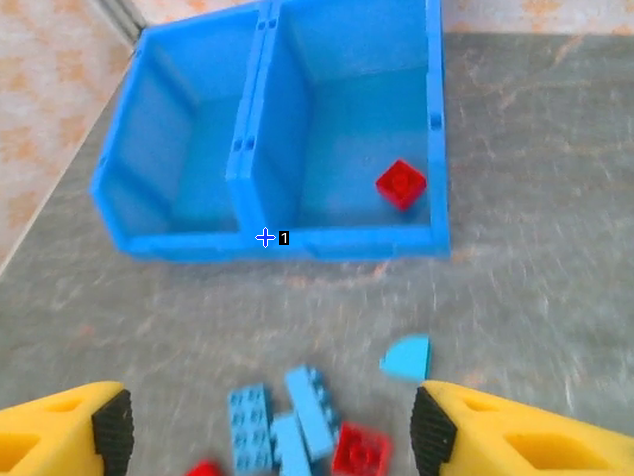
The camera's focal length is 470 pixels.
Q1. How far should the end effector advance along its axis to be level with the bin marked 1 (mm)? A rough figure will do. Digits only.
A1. 279

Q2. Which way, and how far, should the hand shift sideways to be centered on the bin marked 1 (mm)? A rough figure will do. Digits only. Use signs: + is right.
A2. -4

